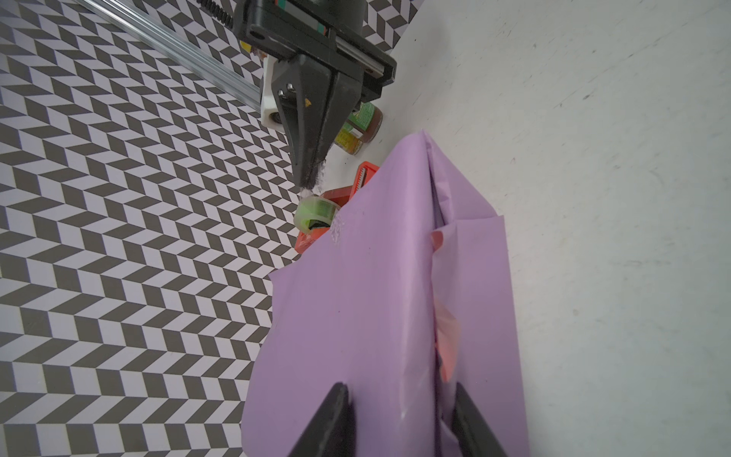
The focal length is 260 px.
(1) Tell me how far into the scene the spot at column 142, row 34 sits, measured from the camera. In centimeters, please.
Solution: 54.3 cm
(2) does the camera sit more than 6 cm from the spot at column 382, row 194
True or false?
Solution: True
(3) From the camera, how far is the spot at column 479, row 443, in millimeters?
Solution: 63 mm
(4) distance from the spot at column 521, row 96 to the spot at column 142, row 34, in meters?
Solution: 0.778 m
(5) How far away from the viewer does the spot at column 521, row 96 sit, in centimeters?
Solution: 17.4 cm
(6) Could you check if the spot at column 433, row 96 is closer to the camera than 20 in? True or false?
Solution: True
